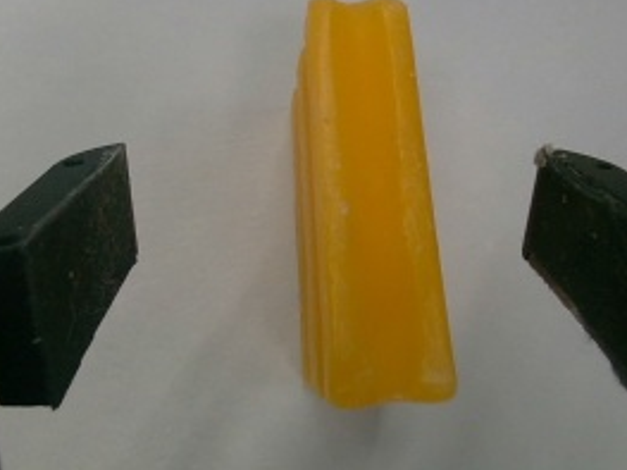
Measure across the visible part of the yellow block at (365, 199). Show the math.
Physical span ~ 10.6 cm
Edge pixels: (349, 5), (382, 402)
Span in the image = sqrt((382 - 349)**2 + (402 - 5)**2) = 398 px
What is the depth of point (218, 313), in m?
0.184
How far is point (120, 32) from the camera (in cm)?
21.4
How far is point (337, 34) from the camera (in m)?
0.145
